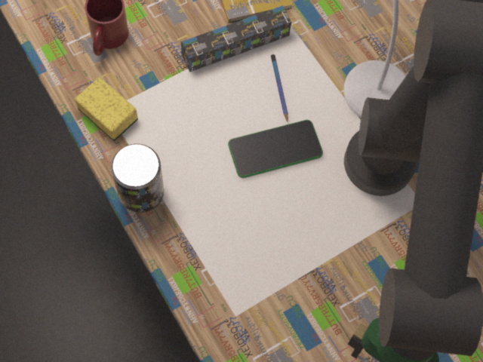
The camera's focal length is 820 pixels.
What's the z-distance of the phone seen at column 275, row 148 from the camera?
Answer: ~1.35 metres
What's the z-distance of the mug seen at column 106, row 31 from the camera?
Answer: ~1.37 metres
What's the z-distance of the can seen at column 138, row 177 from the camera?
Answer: ~1.21 metres
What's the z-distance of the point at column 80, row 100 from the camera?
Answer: ~1.34 metres
